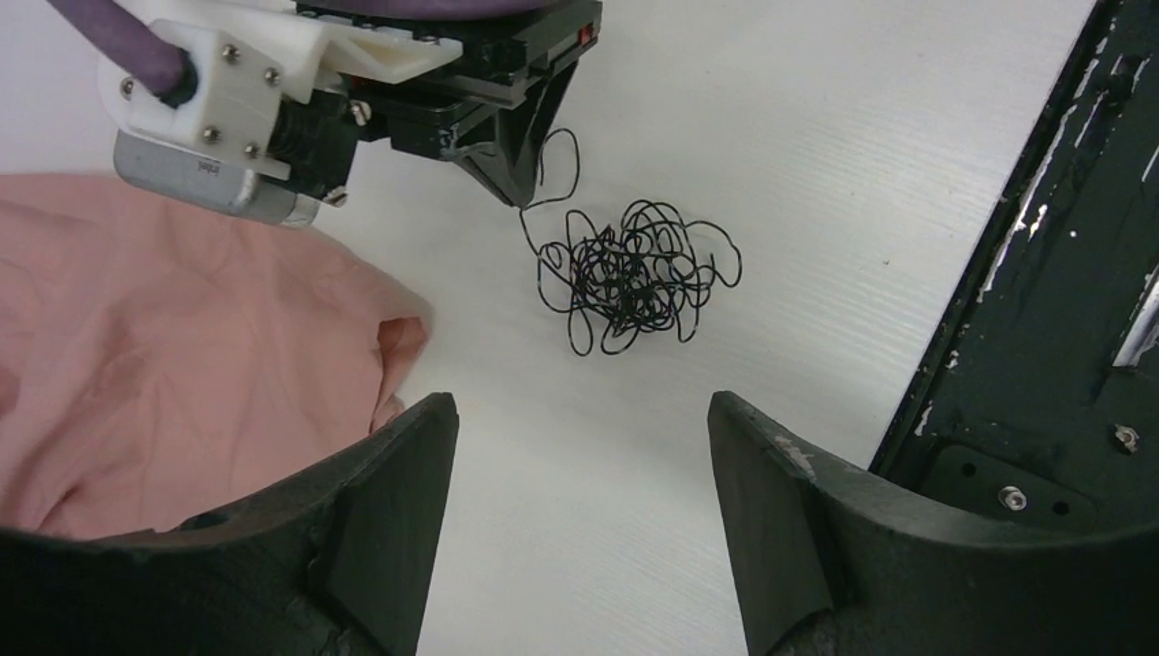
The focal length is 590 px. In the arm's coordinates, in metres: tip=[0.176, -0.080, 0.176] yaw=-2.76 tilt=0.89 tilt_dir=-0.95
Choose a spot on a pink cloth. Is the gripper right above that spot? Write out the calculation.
Pink cloth: pixel (211, 345)
Where the gripper would land: (674, 357)
Gap right in the picture ≈ -0.287 m
Gap up in the picture ≈ 0.005 m
Picture right, in the arm's axes = (cos(yaw), sin(yaw)) = (cos(-2.76), sin(-2.76)) = (-0.928, -0.372)
Picture up, in the arm's axes = (-sin(yaw), cos(yaw)) = (0.372, -0.928)
Move = gap right * picture right + gap up * picture up = -0.287 * (-0.928, -0.372) + 0.005 * (0.372, -0.928) = (0.268, 0.102) m
New position = tip + move = (0.176, -0.080) + (0.268, 0.102) = (0.444, 0.022) m
Length of the move = sqrt(0.268^2 + 0.102^2) = 0.287 m
Lined up (within 0.02 m)? 0.287 >= 0.02, so no
